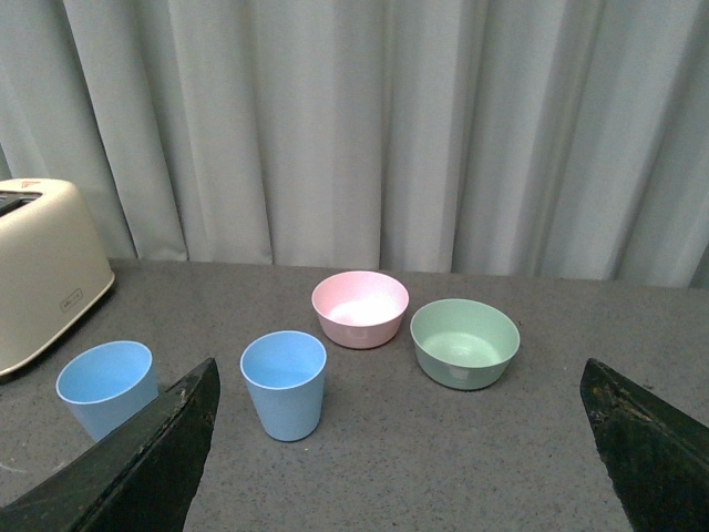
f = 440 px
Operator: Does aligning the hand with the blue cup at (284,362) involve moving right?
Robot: No
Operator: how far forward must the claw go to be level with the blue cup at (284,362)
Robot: Roughly 254 millimeters
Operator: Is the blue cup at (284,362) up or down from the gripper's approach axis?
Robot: Down
